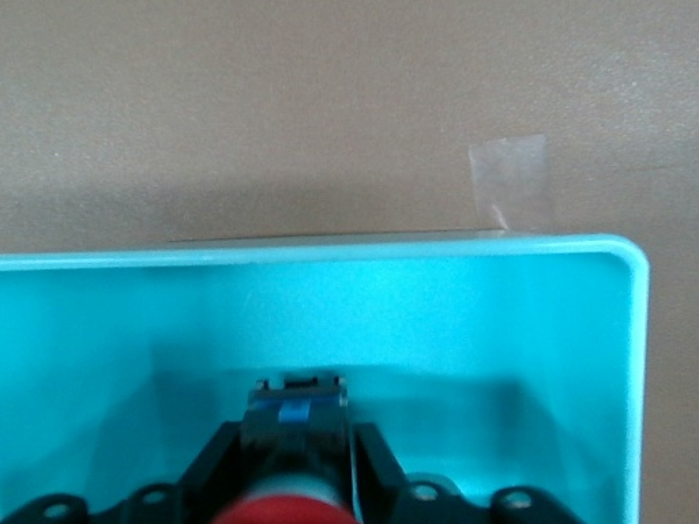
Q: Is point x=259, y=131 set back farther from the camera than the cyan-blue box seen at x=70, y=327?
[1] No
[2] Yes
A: 2
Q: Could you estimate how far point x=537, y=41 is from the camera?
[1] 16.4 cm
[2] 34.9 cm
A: 1
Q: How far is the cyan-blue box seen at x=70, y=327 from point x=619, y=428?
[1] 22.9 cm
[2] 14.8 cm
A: 2
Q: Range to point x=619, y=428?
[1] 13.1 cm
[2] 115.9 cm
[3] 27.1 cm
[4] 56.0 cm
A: 1
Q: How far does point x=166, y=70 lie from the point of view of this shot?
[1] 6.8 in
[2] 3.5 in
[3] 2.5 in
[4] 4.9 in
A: 1
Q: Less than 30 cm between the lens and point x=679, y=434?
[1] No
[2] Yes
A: 2
